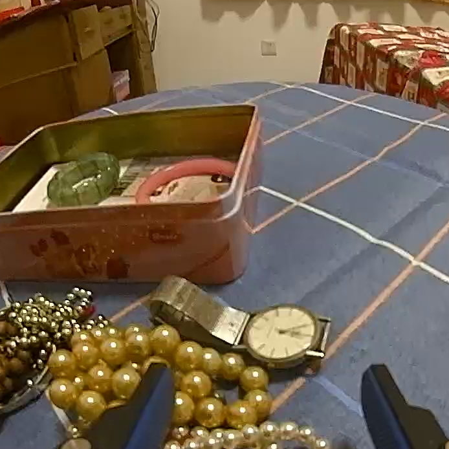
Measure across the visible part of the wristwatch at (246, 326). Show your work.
Physical span ≈ 7.8 cm
Edges: (148, 303), (326, 346)
Span in pixels = √((326 - 148)² + (346 - 303)²) = 183 px
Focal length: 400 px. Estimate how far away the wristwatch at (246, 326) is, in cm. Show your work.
Depth = focal length × physical span / span in pixels = 400 × 7.8 / 183 = 17.0 cm
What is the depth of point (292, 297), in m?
0.19
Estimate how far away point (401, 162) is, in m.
0.29
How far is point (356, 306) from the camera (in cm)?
18.4
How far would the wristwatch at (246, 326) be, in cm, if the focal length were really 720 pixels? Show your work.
Depth = focal length × physical span / span in pixels = 720 × 7.8 / 183 = 30.7 cm
